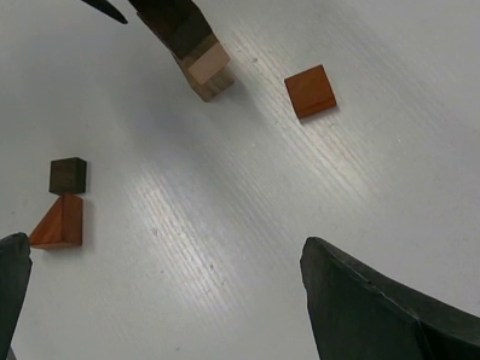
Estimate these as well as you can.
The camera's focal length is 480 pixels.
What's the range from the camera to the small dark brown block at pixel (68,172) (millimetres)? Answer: ~419 mm
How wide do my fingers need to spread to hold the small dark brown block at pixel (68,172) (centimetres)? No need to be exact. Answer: ~3 cm
